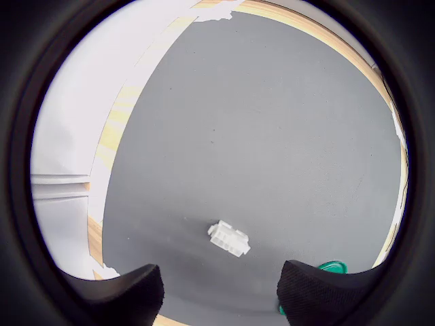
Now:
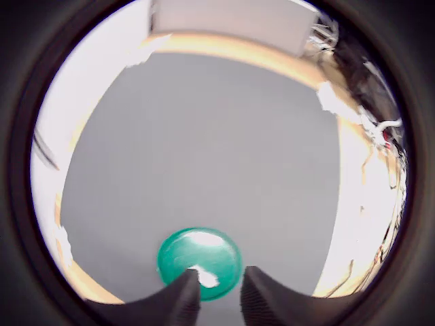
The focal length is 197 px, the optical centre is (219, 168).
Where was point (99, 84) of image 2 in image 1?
[151, 37]
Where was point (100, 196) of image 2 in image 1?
[203, 242]
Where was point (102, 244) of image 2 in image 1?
[203, 294]
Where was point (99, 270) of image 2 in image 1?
[187, 313]
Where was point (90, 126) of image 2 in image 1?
[151, 108]
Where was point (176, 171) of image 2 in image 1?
[326, 205]
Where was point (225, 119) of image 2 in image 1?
[364, 138]
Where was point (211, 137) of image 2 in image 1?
[356, 161]
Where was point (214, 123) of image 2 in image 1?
[358, 143]
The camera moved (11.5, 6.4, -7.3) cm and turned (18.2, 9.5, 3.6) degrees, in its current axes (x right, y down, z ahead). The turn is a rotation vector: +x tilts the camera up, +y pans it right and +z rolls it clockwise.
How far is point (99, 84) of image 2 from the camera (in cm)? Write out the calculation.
Match in image 1: (151, 37)
Lens distortion: too large to triangulate
Estimated depth ~ 23.8 cm
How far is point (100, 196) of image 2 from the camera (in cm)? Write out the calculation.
Match in image 1: (203, 242)
Lens distortion: too large to triangulate
Estimated depth ~ 18.4 cm
